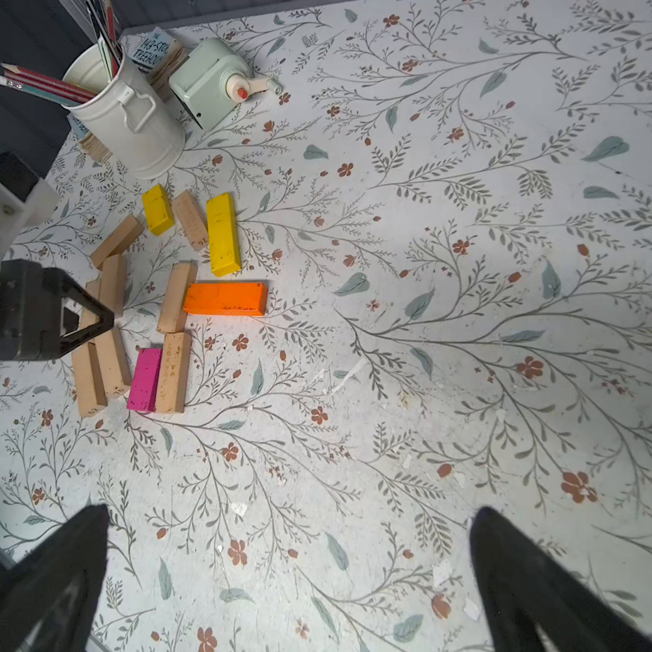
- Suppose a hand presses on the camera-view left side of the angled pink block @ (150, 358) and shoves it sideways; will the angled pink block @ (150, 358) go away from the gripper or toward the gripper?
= toward the gripper
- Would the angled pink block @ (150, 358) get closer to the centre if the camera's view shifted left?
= yes
